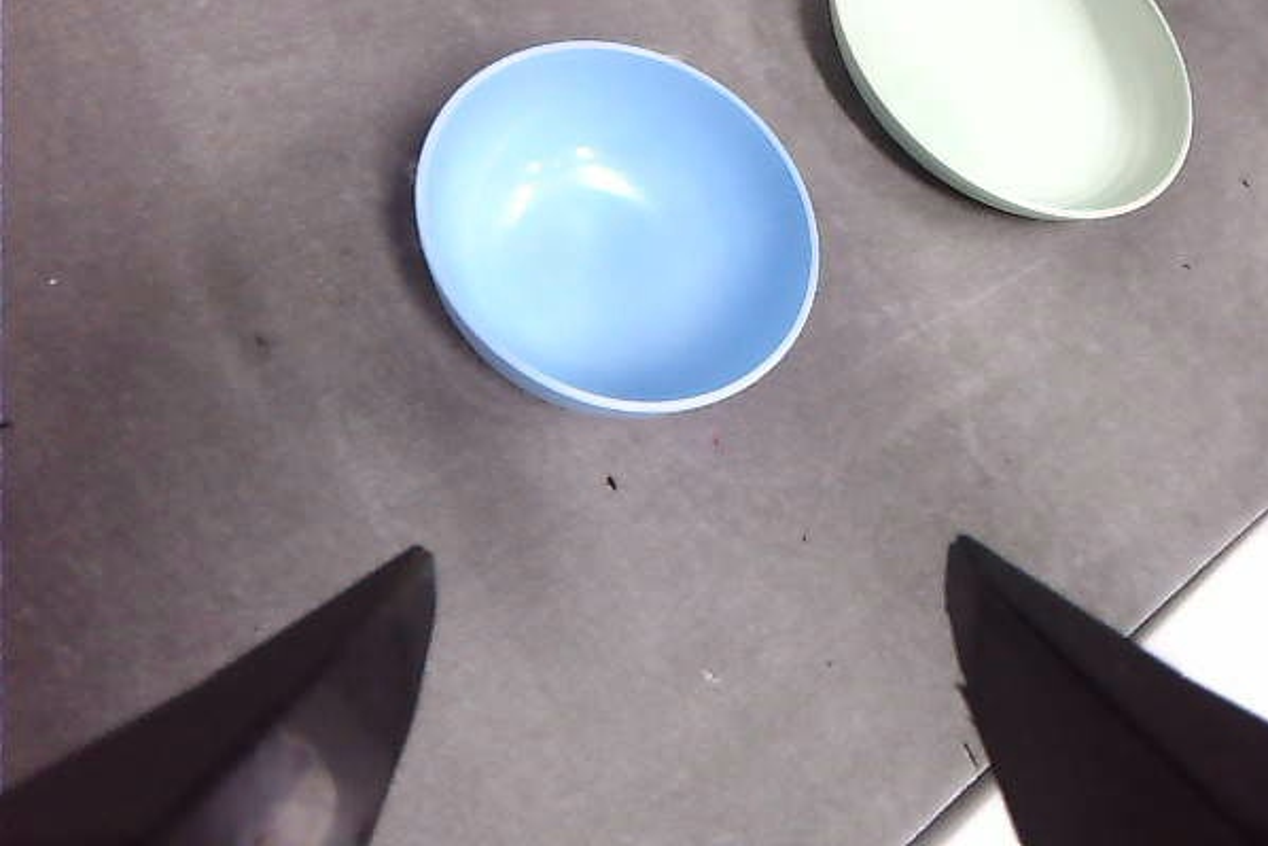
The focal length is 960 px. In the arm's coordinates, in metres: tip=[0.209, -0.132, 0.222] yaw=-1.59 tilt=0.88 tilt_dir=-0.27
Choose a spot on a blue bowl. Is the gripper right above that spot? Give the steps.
Blue bowl: pixel (615, 215)
Going straight down, the gripper lands at: (513, 732)
Gap right in the image ≈ 0.022 m
Gap up in the image ≈ 0.182 m
Image right, in the arm's axes = (cos(yaw), sin(yaw)) = (cos(-1.59), sin(-1.59)) = (-0.019, -1.000)
Image up, in the arm's axes = (-sin(yaw), cos(yaw)) = (1.000, -0.019)
Move = gap right × image right + gap up × image up = 0.022 × (-0.019, -1.000) + 0.182 × (1.000, -0.019) = (0.182, -0.025) m
Goal = tip + move = (0.209, -0.132) + (0.182, -0.025) = (0.391, -0.157) m
Length of the move = √(0.182² + (-0.025)²) = 0.184 m
Lined up (within 0.02 m)? 0.184 ≥ 0.02, so no
